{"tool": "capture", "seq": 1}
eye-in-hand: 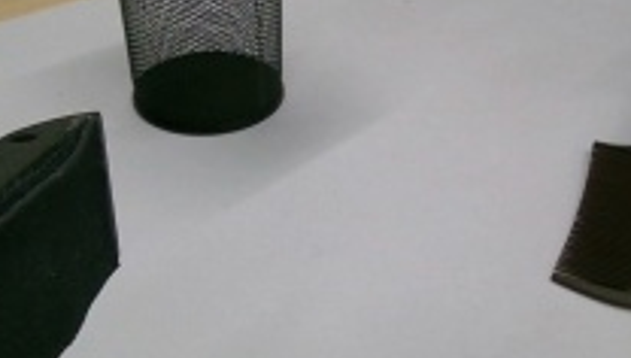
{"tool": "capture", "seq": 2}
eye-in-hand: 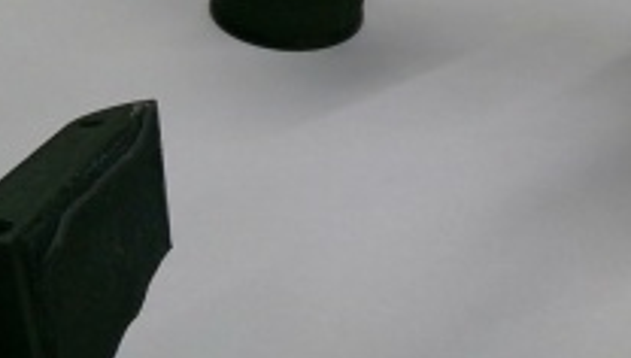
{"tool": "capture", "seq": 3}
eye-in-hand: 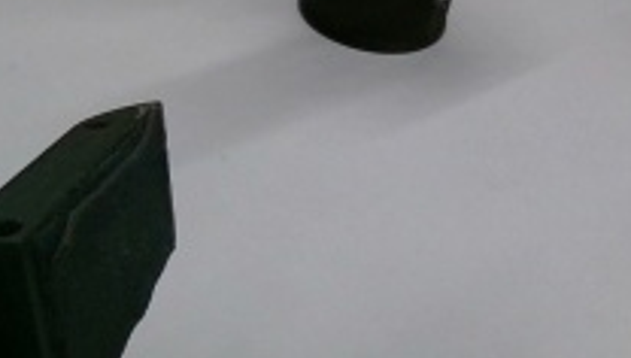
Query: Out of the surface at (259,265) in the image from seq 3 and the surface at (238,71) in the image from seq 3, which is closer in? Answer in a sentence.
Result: It's the surface at (259,265) in the image from seq 3.
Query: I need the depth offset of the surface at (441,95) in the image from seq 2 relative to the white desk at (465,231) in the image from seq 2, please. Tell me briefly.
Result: 2.6 inches farther.
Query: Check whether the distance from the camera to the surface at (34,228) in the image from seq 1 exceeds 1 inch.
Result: yes
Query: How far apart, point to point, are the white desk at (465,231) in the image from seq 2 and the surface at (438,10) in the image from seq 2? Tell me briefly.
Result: Best guess: 7.0 inches.
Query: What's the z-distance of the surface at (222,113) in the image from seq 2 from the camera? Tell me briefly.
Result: About 11.4 inches.
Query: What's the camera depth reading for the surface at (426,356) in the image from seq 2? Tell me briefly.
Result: Approximately 8.1 inches.
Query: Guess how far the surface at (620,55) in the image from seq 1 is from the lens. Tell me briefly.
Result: 16.9 inches or so.
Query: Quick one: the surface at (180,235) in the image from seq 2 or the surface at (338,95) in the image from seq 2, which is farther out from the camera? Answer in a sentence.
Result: I'd go with the surface at (338,95) in the image from seq 2.
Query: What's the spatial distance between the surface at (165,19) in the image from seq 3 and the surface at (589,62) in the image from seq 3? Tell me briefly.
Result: Roughly 9.1 inches in a straight line.
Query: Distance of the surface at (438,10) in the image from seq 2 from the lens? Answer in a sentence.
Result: The surface at (438,10) in the image from seq 2 sits about 14.9 inches away.
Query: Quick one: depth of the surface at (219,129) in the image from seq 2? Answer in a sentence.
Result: It's about 11.1 inches away.
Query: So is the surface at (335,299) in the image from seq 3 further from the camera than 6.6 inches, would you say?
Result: yes
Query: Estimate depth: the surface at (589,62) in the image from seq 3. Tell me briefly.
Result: Depth: 14.0 inches.
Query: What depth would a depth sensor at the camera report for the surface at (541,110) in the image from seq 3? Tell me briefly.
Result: Approximately 12.4 inches.
